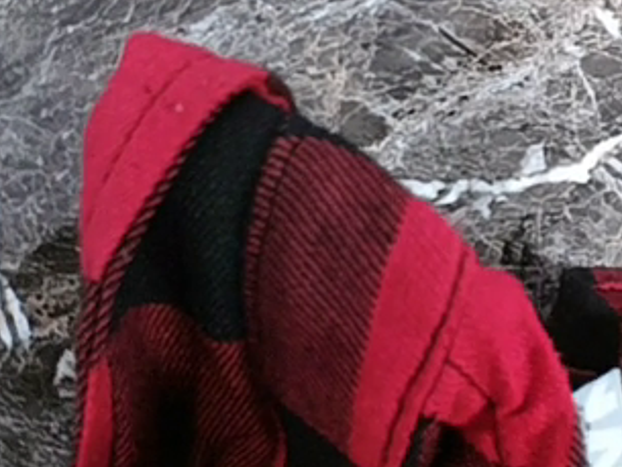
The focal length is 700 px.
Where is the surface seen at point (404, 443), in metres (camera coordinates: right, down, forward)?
(0.012, 0.028, 0.088)

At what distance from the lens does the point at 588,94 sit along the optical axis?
0.767 ft

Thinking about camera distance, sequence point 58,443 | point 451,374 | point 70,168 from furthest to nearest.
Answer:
point 70,168 → point 58,443 → point 451,374

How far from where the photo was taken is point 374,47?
225 mm

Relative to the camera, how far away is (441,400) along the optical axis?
0.089m

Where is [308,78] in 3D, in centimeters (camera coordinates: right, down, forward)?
(-0.1, -4.9, 21.9)

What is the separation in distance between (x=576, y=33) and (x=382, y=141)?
0.092 meters

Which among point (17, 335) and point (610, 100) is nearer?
point (17, 335)

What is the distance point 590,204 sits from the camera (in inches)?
8.73

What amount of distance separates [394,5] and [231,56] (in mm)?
60

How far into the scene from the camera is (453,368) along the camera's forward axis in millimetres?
88

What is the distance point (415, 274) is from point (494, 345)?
1.4 centimetres

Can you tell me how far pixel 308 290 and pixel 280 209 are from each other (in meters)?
0.012

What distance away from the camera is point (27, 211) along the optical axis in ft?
0.638

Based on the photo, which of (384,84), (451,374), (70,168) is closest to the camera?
(451,374)

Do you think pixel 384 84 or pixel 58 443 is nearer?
pixel 58 443

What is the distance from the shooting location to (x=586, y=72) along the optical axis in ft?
0.777

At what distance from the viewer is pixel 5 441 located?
0.176 m

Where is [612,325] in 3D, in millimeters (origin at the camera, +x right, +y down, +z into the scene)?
(89, 28, 194)

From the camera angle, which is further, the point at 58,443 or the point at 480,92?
the point at 480,92

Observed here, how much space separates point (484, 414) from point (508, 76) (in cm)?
16.8

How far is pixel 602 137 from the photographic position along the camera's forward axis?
0.230 meters

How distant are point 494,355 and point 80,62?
17.0cm
